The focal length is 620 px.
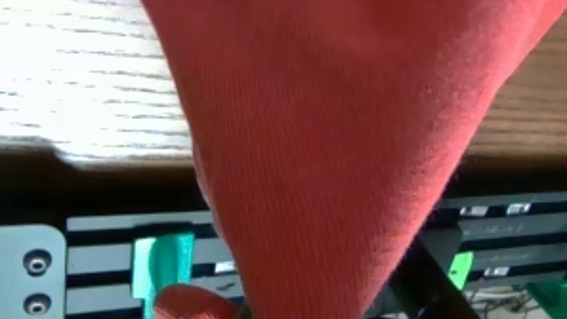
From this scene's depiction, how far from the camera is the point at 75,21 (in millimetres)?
202

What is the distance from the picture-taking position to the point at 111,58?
0.213m

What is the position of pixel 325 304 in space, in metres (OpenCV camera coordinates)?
(0.006, 0.020, 0.089)

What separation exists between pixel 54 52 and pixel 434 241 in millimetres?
179

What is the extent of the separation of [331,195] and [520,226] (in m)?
0.231

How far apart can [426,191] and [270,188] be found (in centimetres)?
3.0

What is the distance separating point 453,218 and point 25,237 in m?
0.184

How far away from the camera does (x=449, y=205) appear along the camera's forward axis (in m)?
0.286

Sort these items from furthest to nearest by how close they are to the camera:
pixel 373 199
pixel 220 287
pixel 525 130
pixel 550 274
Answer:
1. pixel 550 274
2. pixel 525 130
3. pixel 220 287
4. pixel 373 199

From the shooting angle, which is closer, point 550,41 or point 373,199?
point 373,199

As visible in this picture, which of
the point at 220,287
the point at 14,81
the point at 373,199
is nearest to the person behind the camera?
the point at 373,199

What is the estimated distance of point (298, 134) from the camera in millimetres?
116

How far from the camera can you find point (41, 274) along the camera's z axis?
0.714ft

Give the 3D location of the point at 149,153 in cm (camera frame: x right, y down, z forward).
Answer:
(-5.1, -0.2, 23.8)

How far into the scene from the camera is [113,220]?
22.8cm

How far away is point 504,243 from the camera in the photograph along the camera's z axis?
12.34 inches

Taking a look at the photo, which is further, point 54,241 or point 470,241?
point 470,241

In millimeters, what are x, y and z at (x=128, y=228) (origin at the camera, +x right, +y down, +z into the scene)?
(-57, 25, 233)

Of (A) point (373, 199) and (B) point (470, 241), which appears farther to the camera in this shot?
(B) point (470, 241)

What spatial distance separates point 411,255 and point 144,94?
13.6 centimetres

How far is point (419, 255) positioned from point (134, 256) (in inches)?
4.82

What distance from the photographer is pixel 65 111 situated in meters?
0.218

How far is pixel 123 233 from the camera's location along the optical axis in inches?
9.16
